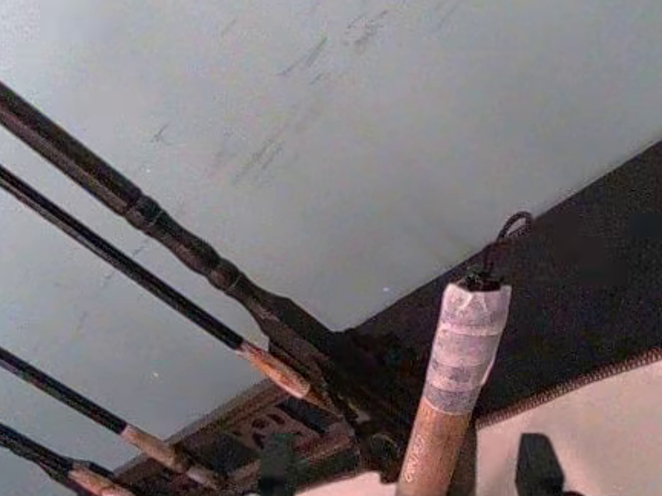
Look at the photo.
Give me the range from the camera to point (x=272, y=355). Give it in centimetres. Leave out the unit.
27.1
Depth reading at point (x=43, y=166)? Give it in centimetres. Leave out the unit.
48.6
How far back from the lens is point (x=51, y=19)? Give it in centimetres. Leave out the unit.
39.7
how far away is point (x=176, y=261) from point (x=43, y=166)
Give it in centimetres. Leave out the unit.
12.4
